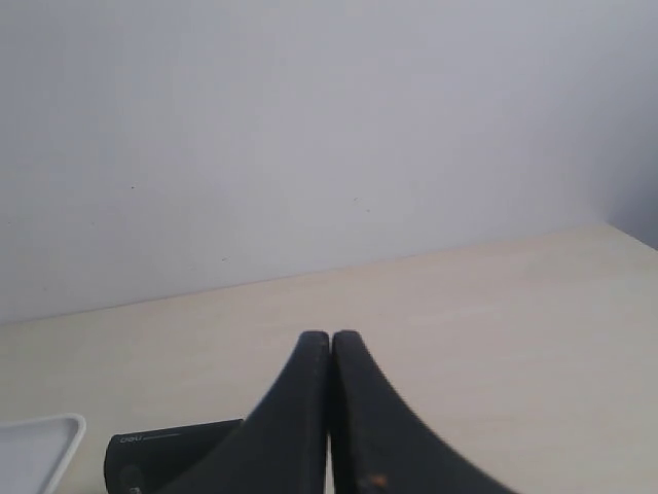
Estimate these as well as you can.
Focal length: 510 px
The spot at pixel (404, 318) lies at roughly 56.0 centimetres from the camera.
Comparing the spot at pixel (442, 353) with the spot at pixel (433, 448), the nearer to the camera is the spot at pixel (433, 448).
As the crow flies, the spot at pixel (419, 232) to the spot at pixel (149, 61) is 39.9 centimetres.
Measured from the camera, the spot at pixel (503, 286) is 58.8 centimetres away.
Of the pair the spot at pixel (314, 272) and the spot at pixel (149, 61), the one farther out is the spot at pixel (314, 272).
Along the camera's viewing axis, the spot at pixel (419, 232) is 69.1 centimetres out.
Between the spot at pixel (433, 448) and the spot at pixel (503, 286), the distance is 55.1 centimetres.
